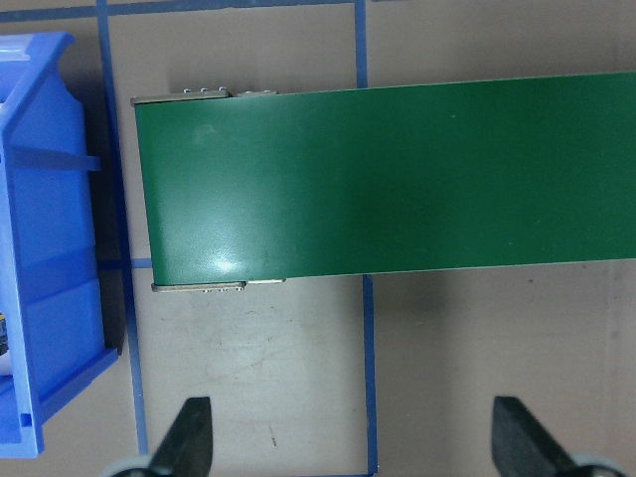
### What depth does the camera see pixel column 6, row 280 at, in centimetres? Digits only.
32.1

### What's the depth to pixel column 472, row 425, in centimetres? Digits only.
47.6

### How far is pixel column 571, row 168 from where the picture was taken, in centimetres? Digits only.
37.8

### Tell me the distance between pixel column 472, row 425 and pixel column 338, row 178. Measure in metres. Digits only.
0.298

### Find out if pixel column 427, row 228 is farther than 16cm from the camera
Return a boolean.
true

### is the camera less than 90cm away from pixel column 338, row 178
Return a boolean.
true

